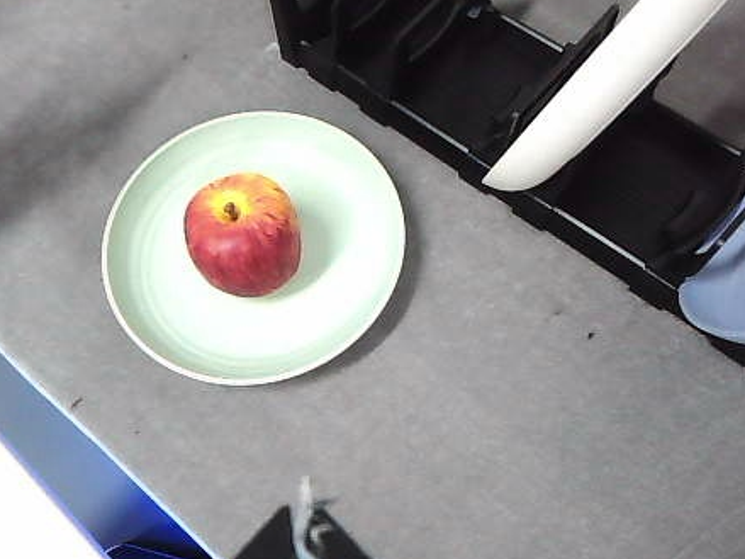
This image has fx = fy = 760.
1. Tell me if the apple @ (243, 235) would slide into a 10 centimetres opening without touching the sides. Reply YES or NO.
YES.
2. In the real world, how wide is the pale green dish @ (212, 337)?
20 centimetres.
